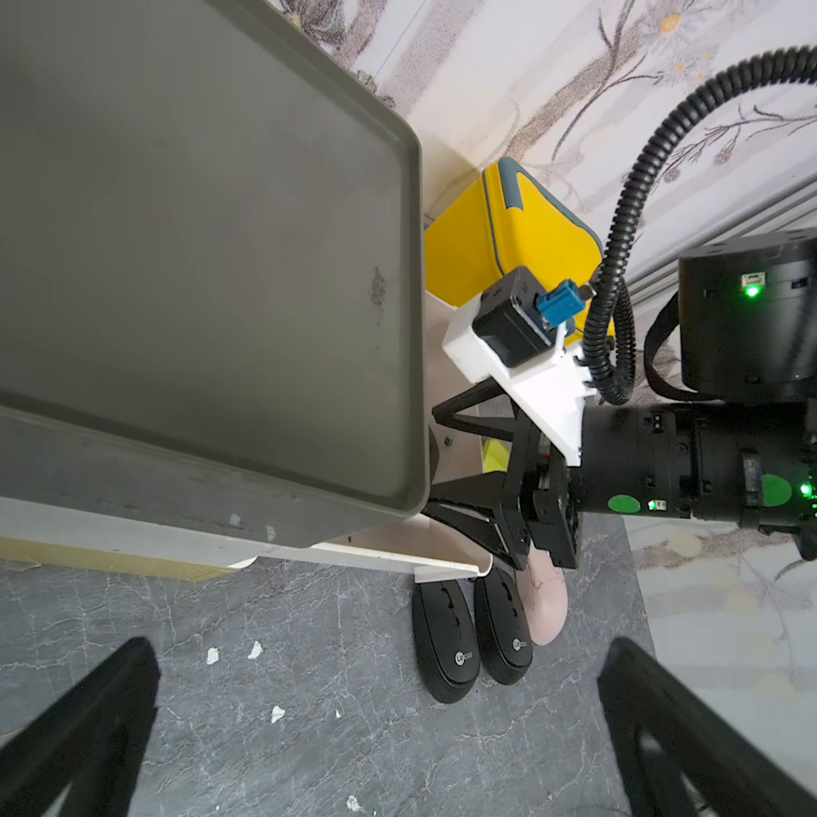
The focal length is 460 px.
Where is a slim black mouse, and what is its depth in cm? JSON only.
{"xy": [442, 619], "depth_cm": 39.6}
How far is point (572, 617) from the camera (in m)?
0.56
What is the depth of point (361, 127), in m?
0.22
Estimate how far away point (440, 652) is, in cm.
38.2
